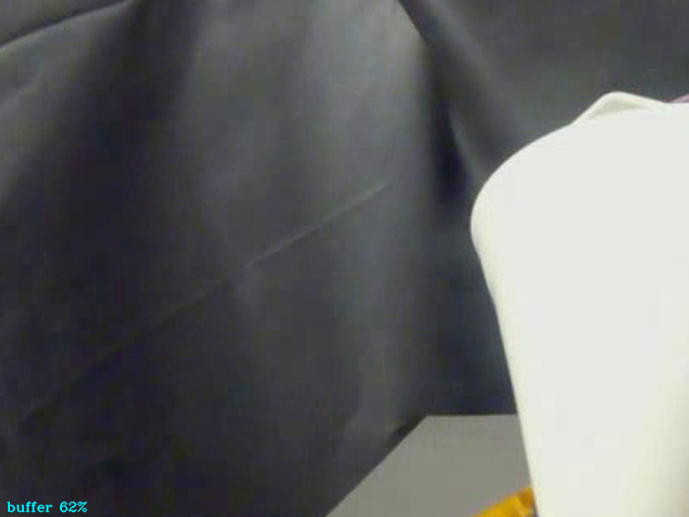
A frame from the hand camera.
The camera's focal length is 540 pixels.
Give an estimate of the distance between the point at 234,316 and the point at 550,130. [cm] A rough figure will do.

42

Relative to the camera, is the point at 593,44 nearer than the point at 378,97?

Yes

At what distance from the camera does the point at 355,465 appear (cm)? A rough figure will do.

58

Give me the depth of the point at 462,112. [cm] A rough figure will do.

57

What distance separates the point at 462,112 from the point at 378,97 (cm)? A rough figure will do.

10

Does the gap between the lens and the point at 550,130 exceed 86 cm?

No

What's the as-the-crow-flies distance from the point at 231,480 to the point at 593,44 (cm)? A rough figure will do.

68

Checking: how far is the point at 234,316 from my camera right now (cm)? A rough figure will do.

59

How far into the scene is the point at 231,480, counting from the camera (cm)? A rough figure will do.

59

